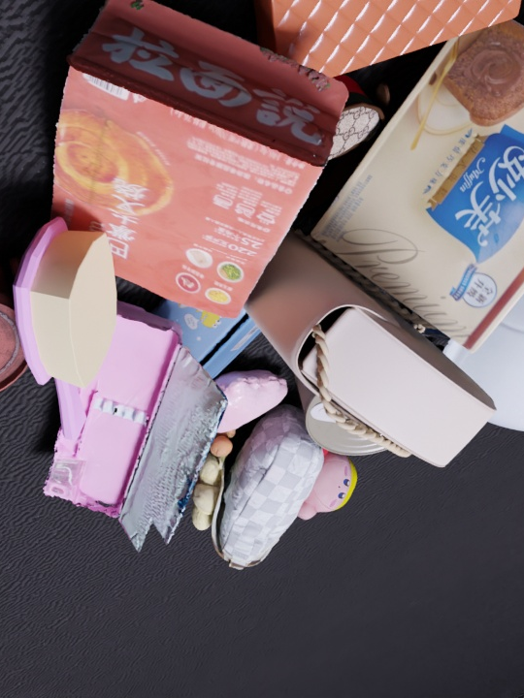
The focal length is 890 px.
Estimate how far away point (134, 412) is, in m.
0.778
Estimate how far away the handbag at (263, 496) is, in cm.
97.1
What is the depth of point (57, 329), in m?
0.680
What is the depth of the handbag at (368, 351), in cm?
71.1
